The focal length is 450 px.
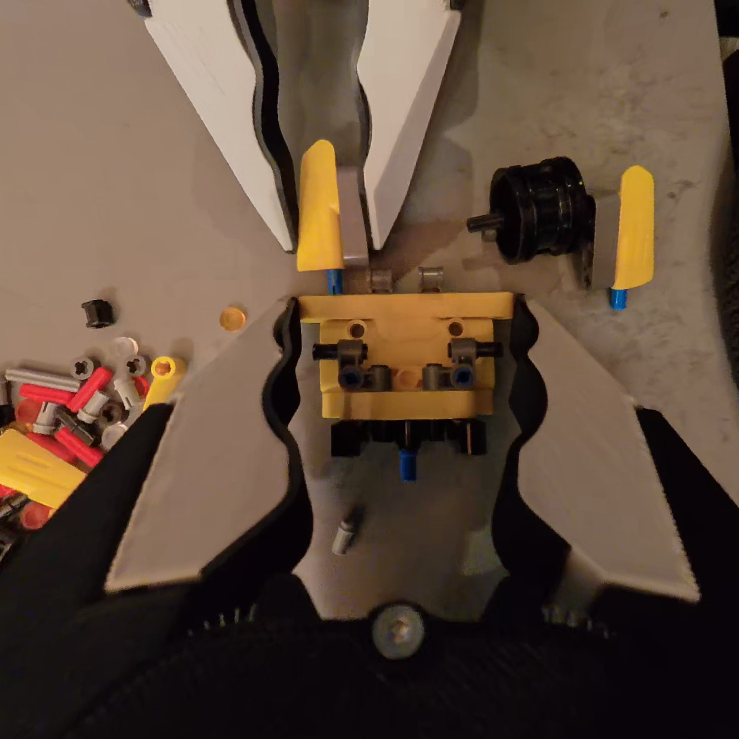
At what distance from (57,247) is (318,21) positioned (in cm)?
12.3

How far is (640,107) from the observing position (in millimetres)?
154

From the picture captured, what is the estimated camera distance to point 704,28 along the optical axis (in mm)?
154

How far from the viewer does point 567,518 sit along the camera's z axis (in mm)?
68

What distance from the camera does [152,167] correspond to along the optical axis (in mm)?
161

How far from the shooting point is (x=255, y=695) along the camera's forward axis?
0.163 ft

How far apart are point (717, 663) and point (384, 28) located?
128 millimetres

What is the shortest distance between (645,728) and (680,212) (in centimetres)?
16.5

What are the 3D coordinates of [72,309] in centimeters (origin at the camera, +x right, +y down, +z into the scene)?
(-9.9, -2.1, 15.9)

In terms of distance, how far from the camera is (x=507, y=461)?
79 mm

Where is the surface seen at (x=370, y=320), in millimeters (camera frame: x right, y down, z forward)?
(1, -16, 145)

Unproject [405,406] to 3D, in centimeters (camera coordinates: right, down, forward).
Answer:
(1.1, 1.1, 13.3)

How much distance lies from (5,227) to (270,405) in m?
0.136

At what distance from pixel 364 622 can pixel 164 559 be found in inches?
1.22

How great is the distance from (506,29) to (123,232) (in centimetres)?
15.7

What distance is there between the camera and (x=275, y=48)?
0.503 feet

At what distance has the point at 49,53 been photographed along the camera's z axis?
0.165 metres

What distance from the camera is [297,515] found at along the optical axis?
0.074m
